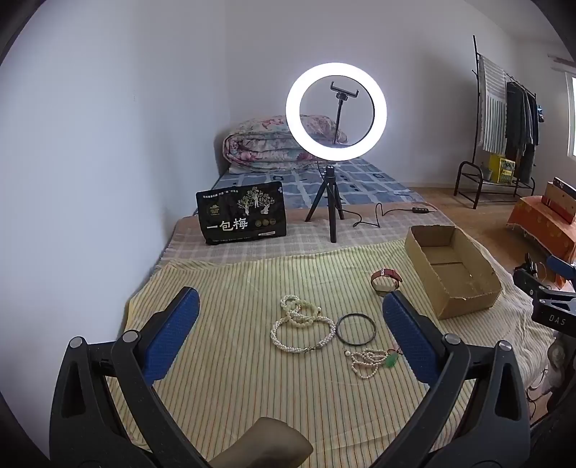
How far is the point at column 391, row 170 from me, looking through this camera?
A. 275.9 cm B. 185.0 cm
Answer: B
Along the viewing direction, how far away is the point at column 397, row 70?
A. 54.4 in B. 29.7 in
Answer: A
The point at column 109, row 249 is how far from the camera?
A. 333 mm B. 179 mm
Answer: A
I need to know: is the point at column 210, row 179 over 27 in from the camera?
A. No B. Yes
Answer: B
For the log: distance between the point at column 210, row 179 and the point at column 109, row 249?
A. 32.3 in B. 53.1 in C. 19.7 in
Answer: A
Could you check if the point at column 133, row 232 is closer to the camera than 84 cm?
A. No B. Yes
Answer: B
